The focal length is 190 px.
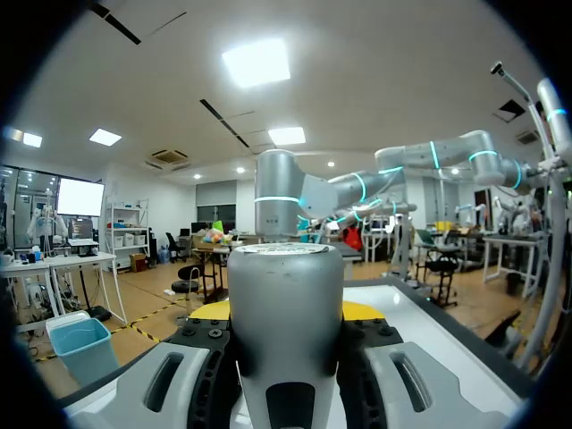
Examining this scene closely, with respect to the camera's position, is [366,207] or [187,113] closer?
[366,207]

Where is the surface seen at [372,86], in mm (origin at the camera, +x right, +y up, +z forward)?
(990, 1633, 1701)

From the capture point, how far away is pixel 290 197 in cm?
40.0

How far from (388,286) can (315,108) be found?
250.8 centimetres

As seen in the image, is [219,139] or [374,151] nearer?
[219,139]

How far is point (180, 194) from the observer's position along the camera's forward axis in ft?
16.58

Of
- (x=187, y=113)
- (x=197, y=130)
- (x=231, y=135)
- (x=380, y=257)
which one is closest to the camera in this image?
(x=187, y=113)

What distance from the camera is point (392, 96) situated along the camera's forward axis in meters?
1.80

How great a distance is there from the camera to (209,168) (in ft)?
14.39

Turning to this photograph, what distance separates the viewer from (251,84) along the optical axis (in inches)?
68.54

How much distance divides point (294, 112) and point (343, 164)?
2.35 metres

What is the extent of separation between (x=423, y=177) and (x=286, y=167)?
5.55 metres

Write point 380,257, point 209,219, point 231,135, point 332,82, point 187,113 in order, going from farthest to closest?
point 209,219 > point 380,257 > point 231,135 > point 187,113 > point 332,82

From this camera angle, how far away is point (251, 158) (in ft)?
13.37

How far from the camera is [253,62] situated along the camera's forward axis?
1.30 meters

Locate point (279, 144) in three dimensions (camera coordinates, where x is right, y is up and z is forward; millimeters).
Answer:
(-215, 1484, 3447)

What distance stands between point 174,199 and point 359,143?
5115 millimetres

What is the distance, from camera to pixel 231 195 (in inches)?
206.04

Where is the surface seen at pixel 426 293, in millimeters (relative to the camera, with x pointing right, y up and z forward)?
(1501, -799, 1574)

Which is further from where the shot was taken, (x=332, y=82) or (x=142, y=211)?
(x=142, y=211)

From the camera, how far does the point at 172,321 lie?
154.3 cm

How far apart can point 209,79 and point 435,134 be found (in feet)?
12.33

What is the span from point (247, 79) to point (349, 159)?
3.11m
